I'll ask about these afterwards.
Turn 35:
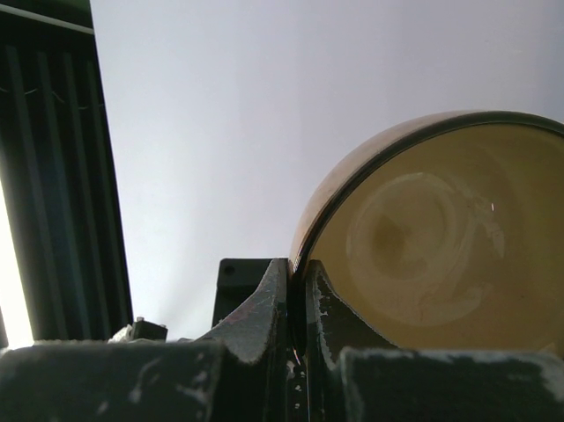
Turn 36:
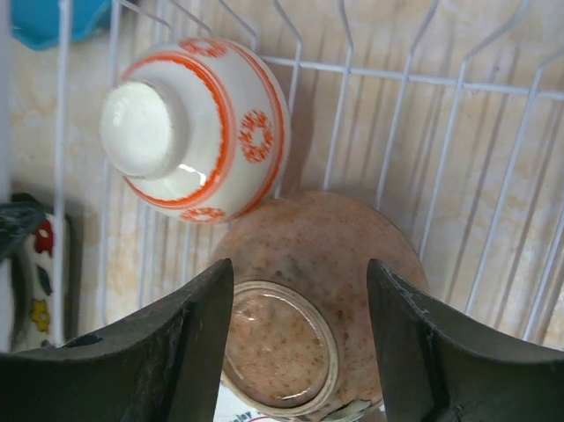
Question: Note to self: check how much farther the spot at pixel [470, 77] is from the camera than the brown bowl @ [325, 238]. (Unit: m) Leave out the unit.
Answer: 0.029

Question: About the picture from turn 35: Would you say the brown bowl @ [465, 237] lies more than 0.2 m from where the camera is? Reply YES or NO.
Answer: NO

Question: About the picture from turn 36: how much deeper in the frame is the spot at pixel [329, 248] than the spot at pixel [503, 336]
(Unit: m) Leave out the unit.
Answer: 0.096

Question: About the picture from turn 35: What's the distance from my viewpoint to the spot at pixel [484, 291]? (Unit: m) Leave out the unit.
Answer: 0.170

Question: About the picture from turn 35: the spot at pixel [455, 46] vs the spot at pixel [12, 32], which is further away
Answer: spot at pixel [12, 32]

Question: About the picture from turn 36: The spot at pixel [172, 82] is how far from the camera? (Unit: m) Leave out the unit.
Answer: 0.191

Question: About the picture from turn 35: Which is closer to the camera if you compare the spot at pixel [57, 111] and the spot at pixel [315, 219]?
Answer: spot at pixel [315, 219]

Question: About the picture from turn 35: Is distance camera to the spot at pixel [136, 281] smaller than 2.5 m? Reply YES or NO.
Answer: YES

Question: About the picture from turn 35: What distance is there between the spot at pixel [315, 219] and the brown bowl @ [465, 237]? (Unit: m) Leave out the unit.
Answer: 0.086

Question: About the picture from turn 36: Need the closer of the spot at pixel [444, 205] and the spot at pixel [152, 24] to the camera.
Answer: spot at pixel [444, 205]

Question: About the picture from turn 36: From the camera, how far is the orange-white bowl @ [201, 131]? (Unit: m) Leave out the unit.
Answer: 0.187

